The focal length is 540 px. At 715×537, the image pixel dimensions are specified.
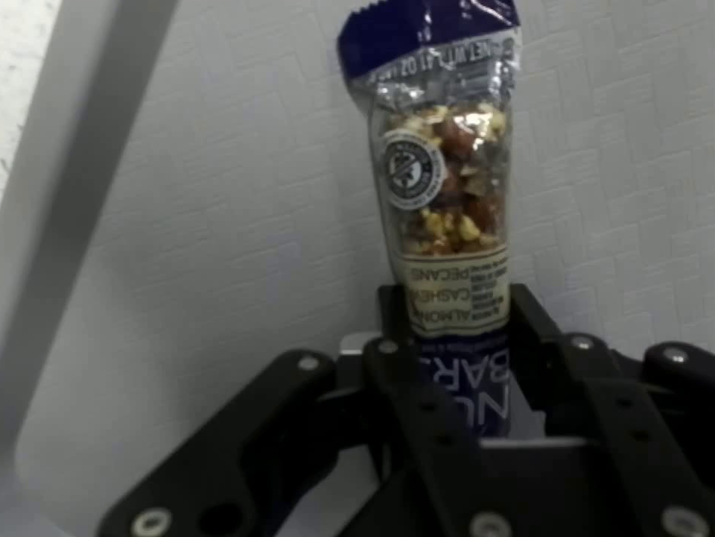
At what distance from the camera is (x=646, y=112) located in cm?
15.0

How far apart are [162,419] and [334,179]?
0.102 m

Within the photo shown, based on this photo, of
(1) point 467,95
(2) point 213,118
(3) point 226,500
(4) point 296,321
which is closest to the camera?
(3) point 226,500

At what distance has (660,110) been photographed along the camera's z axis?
0.493 ft

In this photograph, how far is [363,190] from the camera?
6.21 inches

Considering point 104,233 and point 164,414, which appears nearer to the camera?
point 104,233

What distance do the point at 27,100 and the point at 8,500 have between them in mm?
139

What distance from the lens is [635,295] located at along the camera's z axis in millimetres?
170

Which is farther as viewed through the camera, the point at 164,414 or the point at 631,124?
the point at 164,414

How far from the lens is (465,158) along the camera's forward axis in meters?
0.130

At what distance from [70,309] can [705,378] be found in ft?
0.565

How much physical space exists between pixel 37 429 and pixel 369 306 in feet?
0.402

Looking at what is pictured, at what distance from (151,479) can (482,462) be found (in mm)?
52

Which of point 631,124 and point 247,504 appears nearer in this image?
point 247,504

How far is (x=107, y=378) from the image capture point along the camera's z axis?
0.179 m

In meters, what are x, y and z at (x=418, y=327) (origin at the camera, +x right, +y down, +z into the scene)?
(0.017, 0.016, 0.149)

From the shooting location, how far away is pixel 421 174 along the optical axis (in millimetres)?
133

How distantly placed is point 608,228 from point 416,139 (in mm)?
71

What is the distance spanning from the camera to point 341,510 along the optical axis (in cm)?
19.8

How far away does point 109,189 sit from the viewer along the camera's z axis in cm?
15.7

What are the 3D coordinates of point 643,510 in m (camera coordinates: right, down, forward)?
(0.037, 0.031, 0.071)

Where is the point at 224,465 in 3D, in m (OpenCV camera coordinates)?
(-0.022, 0.032, 0.089)

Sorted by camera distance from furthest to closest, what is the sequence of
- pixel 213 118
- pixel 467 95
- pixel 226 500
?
pixel 213 118 > pixel 467 95 > pixel 226 500
